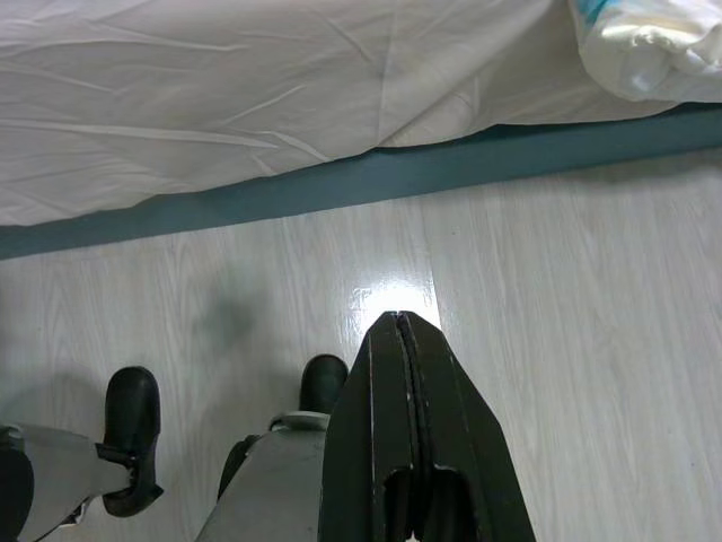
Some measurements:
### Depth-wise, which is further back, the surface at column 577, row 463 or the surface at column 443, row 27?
surface at column 577, row 463

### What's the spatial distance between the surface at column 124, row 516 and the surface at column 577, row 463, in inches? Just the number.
24.2

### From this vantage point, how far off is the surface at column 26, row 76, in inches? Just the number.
11.0

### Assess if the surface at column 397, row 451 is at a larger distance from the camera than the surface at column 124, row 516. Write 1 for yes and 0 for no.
0

